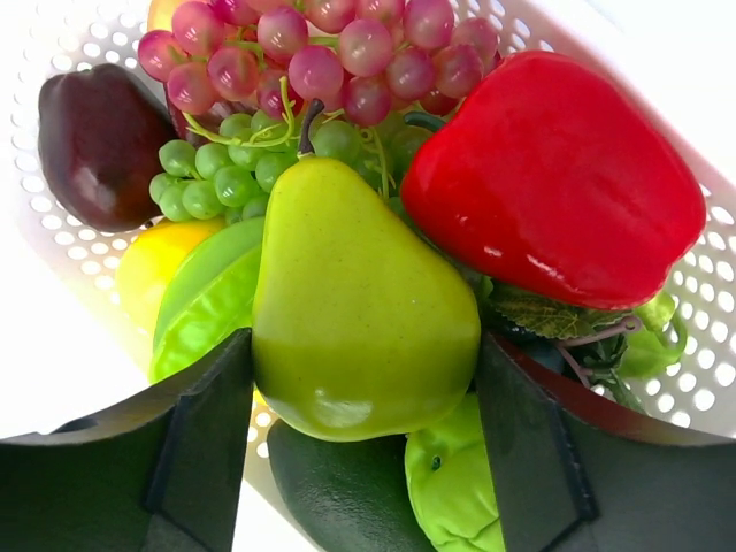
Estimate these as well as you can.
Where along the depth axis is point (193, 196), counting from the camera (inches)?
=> 8.2 in
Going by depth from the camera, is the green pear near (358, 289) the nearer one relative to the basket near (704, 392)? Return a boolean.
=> True
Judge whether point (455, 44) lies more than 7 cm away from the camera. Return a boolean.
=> True
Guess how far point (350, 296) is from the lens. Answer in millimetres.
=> 129 mm
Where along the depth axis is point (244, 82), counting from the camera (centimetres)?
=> 16.5 cm
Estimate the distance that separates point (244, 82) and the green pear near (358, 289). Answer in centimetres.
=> 9.4 cm
